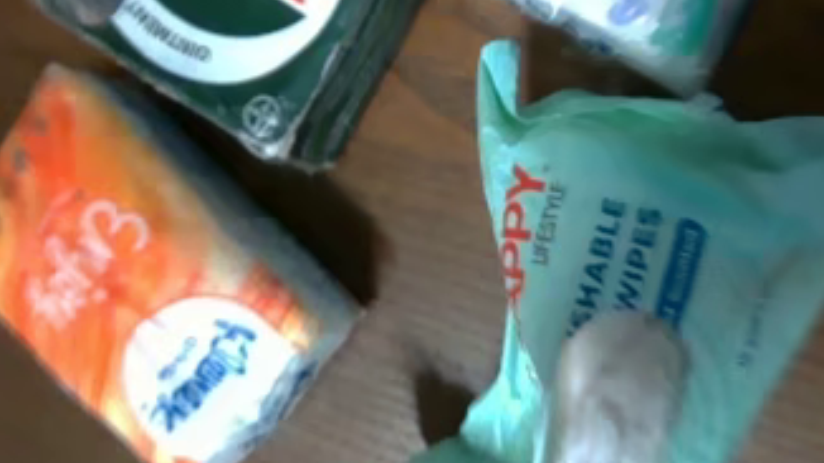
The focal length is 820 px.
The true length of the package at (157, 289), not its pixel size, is 0.07 m.
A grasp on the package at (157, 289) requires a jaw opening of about 0.05 m.
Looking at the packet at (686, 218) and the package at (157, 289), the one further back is the package.
